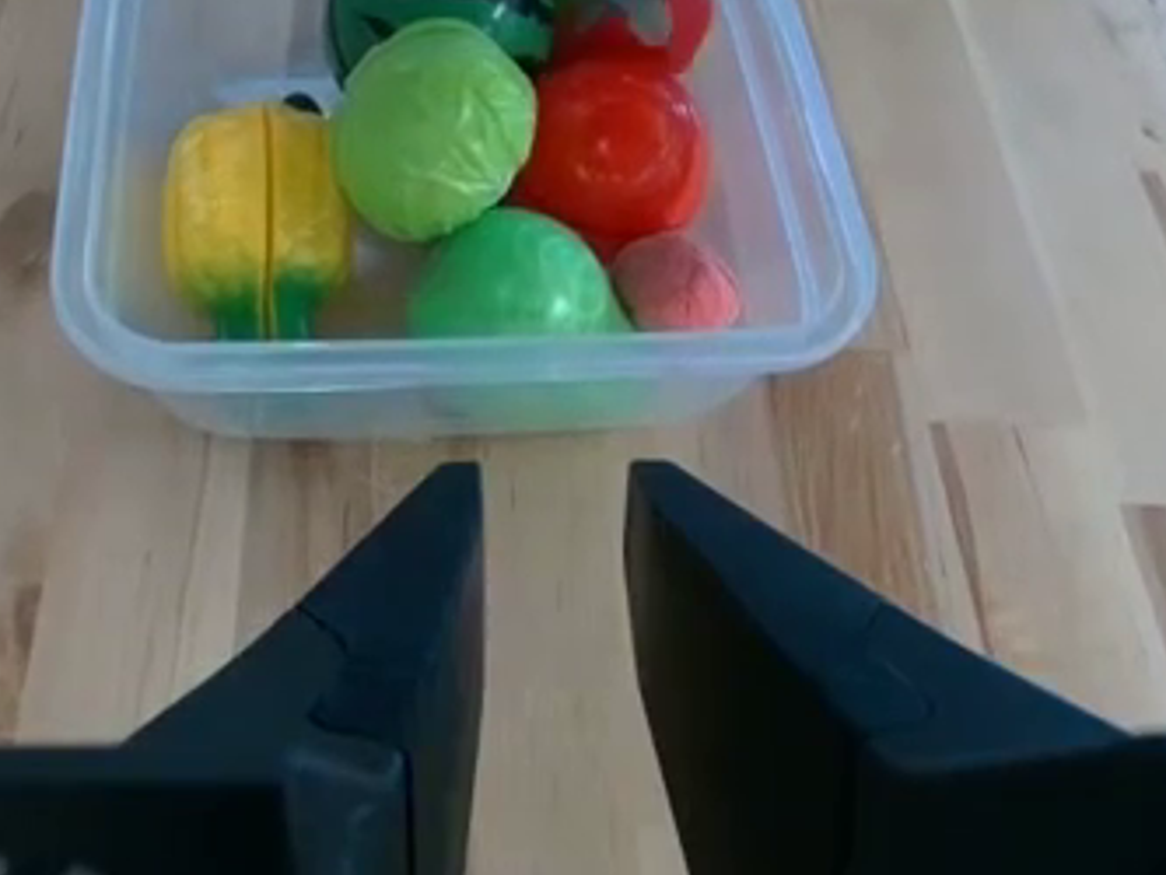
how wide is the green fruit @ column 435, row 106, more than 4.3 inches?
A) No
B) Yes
A
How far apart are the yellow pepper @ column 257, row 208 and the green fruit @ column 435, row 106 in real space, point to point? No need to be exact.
2 inches
